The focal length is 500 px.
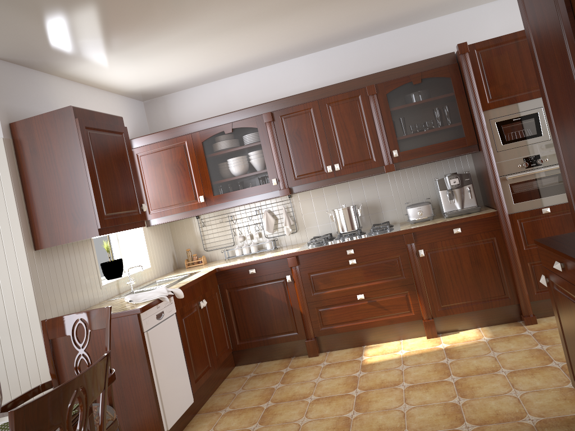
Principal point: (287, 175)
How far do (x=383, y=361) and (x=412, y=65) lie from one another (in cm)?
218

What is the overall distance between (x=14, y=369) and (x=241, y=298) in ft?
5.44

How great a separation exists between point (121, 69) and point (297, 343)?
2.49 meters

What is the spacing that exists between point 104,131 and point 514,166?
282 centimetres

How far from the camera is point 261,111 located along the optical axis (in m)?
4.07

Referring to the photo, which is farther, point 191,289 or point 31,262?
point 191,289

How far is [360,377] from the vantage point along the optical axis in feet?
10.5

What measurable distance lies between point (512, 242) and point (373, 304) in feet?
3.59

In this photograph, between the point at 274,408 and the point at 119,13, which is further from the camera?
the point at 274,408

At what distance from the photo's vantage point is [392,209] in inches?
169

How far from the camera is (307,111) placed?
398 cm

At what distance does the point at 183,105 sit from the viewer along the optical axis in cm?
469

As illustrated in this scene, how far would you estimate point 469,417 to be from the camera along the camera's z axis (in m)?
2.39

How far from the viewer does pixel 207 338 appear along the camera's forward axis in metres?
3.58

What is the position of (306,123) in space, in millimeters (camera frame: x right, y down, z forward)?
(151, -417, 3973)

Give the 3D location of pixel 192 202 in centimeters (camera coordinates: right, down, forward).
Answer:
(-80, 23, 418)

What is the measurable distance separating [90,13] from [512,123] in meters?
2.86

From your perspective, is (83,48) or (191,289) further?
(191,289)

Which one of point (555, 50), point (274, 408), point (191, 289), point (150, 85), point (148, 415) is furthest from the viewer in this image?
point (150, 85)

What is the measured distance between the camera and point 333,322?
3.81 m

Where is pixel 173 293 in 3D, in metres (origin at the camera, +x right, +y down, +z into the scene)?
(-0.73, 0.75, 3.18)

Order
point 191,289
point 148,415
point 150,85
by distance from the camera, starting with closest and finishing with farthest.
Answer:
point 148,415, point 191,289, point 150,85

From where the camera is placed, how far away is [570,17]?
175cm
